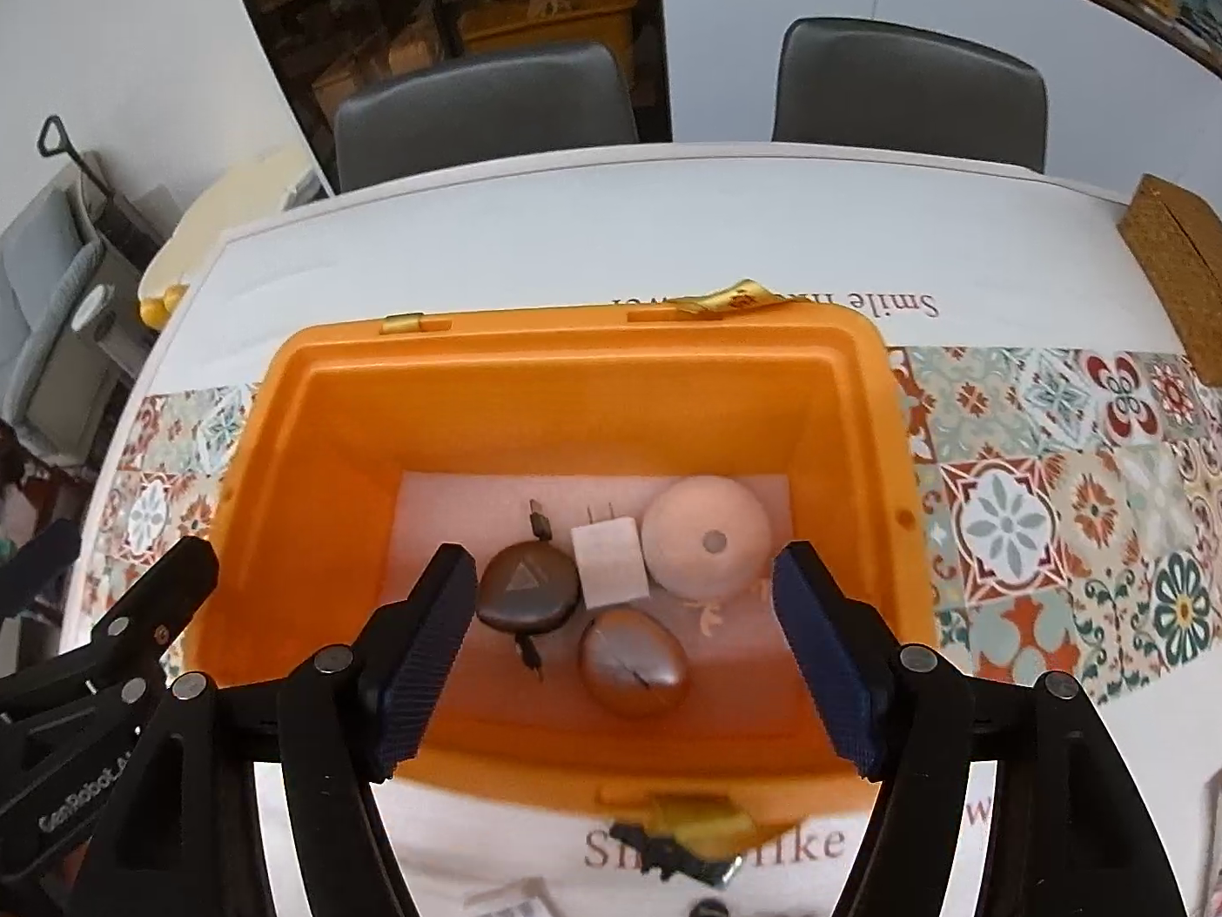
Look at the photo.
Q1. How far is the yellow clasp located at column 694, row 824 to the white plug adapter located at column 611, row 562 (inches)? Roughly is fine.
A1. 7

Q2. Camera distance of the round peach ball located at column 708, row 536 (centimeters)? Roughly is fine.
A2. 27

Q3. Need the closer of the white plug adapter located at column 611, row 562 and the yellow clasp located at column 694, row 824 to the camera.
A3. yellow clasp

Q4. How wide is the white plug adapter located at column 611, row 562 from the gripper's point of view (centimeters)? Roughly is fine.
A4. 4

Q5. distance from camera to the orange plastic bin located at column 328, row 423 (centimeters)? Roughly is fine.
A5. 26

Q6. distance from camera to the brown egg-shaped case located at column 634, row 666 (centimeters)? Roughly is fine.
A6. 25

